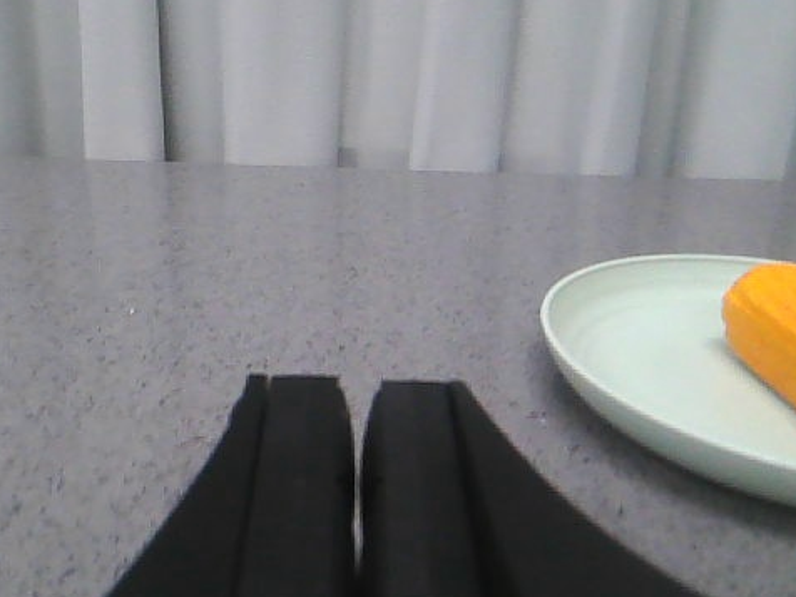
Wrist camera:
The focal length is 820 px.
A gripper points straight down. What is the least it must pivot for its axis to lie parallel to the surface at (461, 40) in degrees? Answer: 0
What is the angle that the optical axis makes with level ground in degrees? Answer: 22
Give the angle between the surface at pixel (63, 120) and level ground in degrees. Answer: 89
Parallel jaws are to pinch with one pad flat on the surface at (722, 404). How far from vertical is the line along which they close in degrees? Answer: 2
